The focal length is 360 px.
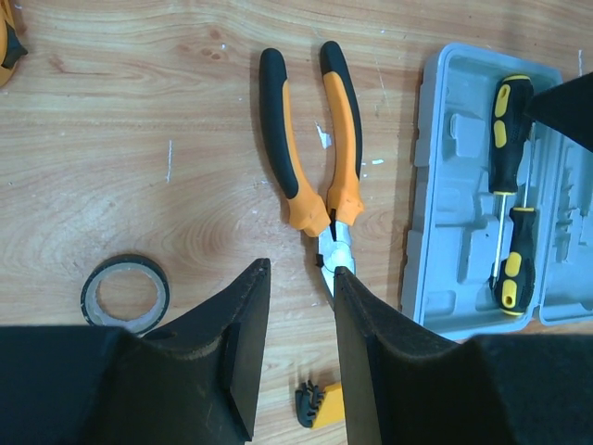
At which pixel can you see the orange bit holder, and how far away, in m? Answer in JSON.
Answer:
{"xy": [324, 404], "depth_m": 0.236}

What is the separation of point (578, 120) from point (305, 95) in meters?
0.156

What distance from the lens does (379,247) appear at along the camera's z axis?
253mm

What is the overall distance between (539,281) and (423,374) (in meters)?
0.303

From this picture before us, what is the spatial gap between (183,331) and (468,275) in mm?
244

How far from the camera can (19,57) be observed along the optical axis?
160 millimetres

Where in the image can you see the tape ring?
(125, 292)

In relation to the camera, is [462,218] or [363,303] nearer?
[363,303]

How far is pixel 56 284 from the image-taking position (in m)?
0.182

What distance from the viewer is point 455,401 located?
0.122 ft

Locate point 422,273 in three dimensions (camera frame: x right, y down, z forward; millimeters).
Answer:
(83, 33, 250)

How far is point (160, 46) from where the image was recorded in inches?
7.30

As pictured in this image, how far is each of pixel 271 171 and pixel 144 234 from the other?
0.079 m

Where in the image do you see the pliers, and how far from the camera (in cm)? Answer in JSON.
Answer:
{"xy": [344, 144], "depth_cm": 21.6}

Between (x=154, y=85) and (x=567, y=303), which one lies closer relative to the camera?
(x=154, y=85)

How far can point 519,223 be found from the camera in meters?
0.275

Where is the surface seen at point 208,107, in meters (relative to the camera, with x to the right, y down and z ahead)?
(-0.052, -0.065, 0.198)

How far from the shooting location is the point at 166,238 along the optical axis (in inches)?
7.84

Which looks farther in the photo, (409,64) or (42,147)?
(409,64)

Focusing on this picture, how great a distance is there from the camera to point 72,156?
6.98 inches
